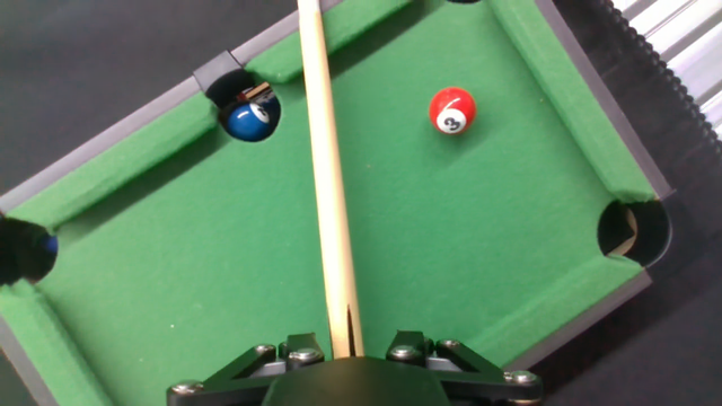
Find the depth of the wooden cue stick at 328,169.
26.1 cm
Length of the straight line joining the wooden cue stick at 328,169 and the dark blue ball at 251,116?
6.2 cm
Is the pool ball at 454,111 nearer the camera than the spot at 45,129 is? Answer yes or no.
yes
Distance of the dark blue ball at 251,116 from the lens?
28.9 cm
What distance is there between the pool ball at 454,111 and the spot at 342,224?
8.3 cm
what's the real distance the spot at 463,112 to the mini pool table at 509,236
7.7 cm
Distance, the spot at 408,210 to the spot at 269,263?
8.4 cm
